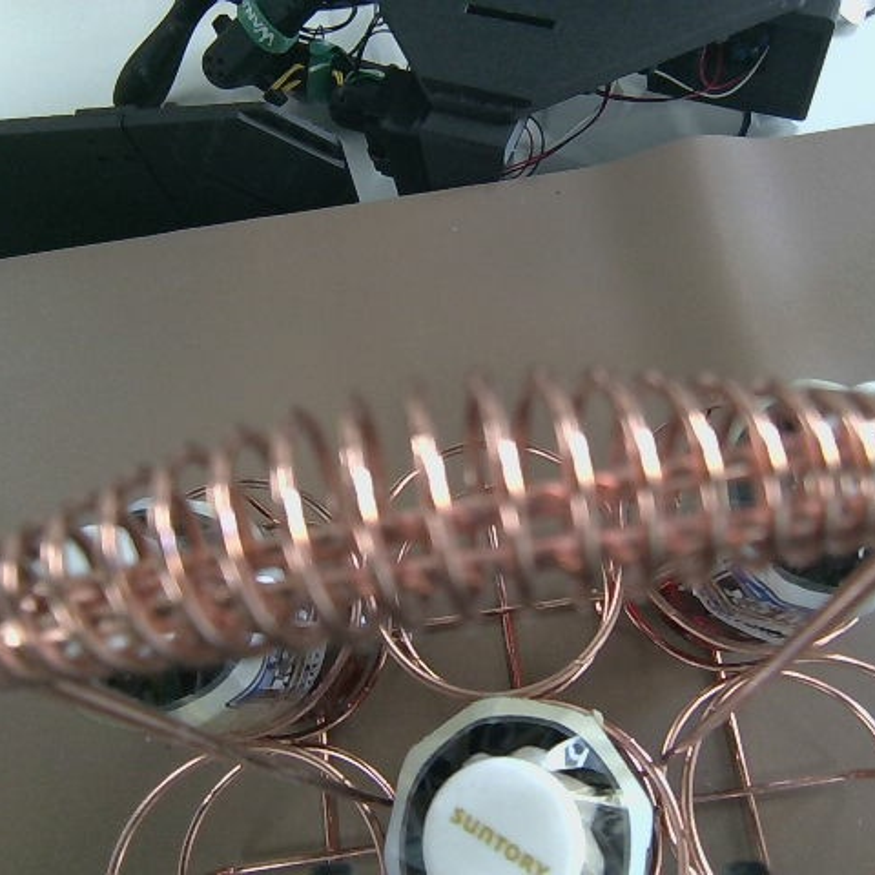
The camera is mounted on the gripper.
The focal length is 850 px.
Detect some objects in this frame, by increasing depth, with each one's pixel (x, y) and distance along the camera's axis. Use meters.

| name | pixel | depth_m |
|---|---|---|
| bottle with white cap | [505, 786] | 0.161 |
| bottle with white cap | [279, 691] | 0.240 |

